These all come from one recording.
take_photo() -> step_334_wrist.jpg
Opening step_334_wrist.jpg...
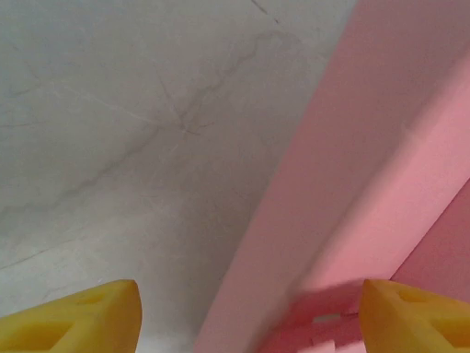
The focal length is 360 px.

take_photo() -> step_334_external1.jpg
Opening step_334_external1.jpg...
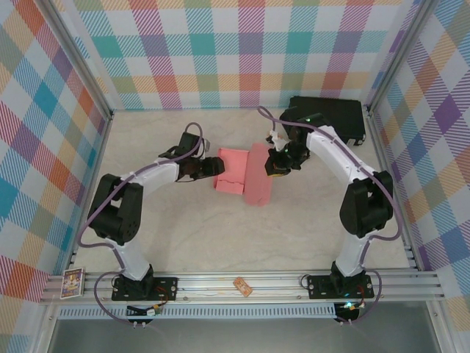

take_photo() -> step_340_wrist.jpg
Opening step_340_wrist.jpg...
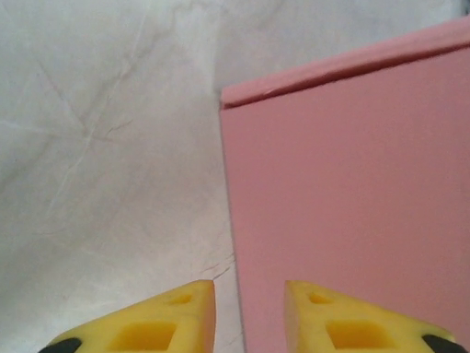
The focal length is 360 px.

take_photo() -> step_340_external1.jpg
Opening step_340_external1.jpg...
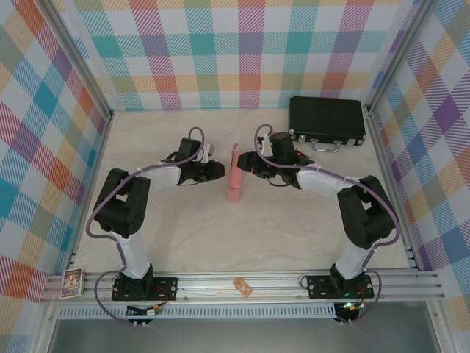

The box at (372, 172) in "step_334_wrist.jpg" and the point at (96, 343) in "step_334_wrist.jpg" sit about 62 mm from each other.
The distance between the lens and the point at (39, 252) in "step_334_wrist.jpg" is 130 mm.
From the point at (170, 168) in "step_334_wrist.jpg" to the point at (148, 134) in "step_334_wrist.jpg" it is 16 mm.
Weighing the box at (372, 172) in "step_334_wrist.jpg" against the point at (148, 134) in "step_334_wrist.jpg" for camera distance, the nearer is the box at (372, 172) in "step_334_wrist.jpg".
